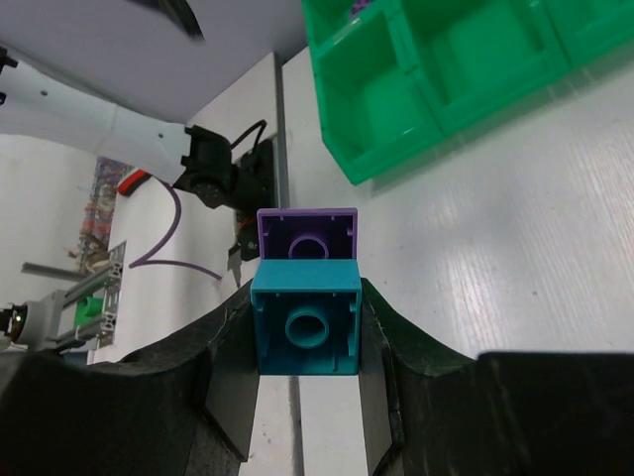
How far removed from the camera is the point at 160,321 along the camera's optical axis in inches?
28.55

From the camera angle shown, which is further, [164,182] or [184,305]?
[184,305]

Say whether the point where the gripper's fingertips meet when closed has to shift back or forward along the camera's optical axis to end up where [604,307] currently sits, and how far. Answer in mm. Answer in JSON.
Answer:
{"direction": "forward", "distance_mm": 151}

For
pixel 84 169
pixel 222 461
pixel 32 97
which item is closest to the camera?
pixel 222 461

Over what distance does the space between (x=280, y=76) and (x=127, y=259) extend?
537mm

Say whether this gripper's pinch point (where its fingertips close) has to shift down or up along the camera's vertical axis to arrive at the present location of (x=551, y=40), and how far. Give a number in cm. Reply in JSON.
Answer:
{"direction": "up", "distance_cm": 18.8}

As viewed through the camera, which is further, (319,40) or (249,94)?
(249,94)

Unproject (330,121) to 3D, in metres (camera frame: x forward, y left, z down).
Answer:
(0.461, -0.007, -0.135)

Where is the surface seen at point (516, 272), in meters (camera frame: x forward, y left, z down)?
(0.349, -0.173, 0.033)

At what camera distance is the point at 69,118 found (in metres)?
0.41

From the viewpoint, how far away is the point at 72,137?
1.398ft

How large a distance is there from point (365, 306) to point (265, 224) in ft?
0.14

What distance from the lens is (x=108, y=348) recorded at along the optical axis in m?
0.82

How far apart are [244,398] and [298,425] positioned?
39.5cm

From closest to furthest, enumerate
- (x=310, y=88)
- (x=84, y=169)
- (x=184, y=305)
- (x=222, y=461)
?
1. (x=222, y=461)
2. (x=310, y=88)
3. (x=184, y=305)
4. (x=84, y=169)

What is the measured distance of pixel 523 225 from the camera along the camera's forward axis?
35.7 cm

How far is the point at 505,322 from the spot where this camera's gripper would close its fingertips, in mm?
261

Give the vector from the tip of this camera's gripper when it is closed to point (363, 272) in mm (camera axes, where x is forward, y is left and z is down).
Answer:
(309, -50, 24)

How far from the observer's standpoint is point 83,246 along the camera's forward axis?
204.4 centimetres

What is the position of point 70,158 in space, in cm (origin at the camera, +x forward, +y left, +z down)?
(236.6, 156.0, -47.8)

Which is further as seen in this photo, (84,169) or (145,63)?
(84,169)

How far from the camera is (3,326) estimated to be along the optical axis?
3.081ft

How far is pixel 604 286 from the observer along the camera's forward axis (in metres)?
0.30

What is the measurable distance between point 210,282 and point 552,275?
1.679ft

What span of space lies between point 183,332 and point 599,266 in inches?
13.22

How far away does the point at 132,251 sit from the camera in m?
0.88

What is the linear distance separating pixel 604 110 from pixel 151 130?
0.47 meters
